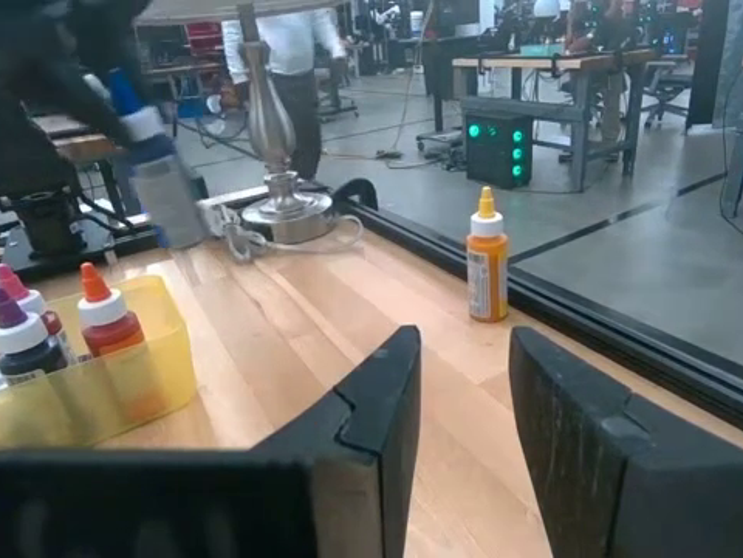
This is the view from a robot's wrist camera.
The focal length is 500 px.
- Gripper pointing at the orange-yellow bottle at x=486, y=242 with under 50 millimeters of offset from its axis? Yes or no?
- no
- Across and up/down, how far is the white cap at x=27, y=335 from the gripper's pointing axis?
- left by 253 millimeters and down by 88 millimeters
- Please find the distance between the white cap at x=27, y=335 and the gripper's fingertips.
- 325 millimeters
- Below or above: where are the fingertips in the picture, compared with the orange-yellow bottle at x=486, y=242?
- below
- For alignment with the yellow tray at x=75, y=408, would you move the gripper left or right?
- left
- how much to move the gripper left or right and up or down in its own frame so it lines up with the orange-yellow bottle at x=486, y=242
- right by 54 millimeters and down by 66 millimeters
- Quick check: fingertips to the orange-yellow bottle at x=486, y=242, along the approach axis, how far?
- 315 millimeters
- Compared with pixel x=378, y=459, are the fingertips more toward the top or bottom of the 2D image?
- top
